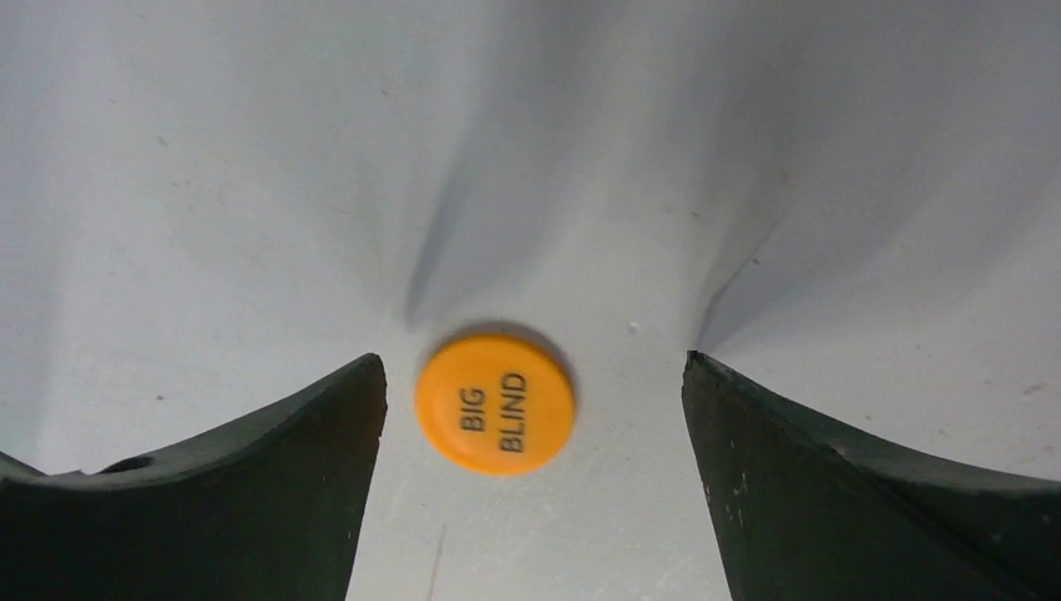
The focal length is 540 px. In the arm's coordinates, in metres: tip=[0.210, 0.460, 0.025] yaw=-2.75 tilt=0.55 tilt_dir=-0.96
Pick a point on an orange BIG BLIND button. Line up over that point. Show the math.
Orange BIG BLIND button: pixel (496, 395)
Where the gripper would land: (536, 354)
Error right in the picture ≈ -0.012 m
Error up in the picture ≈ -0.013 m
Picture right, in the arm's axes = (cos(yaw), sin(yaw)) = (cos(-2.75), sin(-2.75)) = (-0.924, -0.382)
Picture up, in the arm's axes = (-sin(yaw), cos(yaw)) = (0.382, -0.924)
Move = error right × picture right + error up × picture up = -0.012 × (-0.924, -0.382) + (-0.013) × (0.382, -0.924) = (0.006, 0.017) m
Goal = tip + move = (0.210, 0.460) + (0.006, 0.017) = (0.216, 0.477) m
Distance to move = √(0.006² + 0.017²) = 0.018 m
Lined up already (within 0.02 m)? 0.018 < 0.02, so yes
